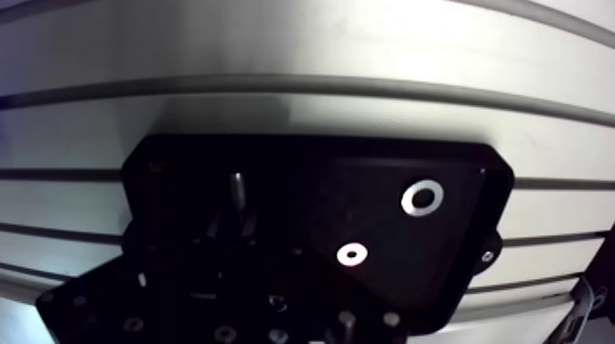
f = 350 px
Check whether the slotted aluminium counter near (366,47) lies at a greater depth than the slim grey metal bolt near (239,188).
no
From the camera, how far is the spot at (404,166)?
15.5cm
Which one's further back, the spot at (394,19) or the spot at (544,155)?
the spot at (544,155)
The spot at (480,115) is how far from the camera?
16.1cm
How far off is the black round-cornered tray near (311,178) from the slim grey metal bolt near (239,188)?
3.6cm
